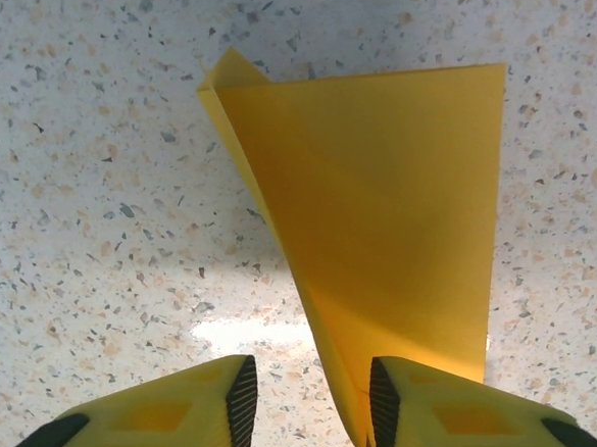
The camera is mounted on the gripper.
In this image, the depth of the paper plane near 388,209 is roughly 0.116 m.
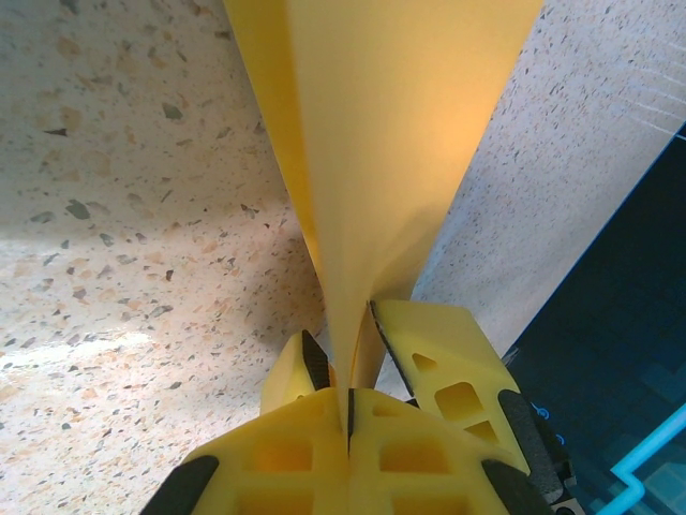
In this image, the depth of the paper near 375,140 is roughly 0.094 m.
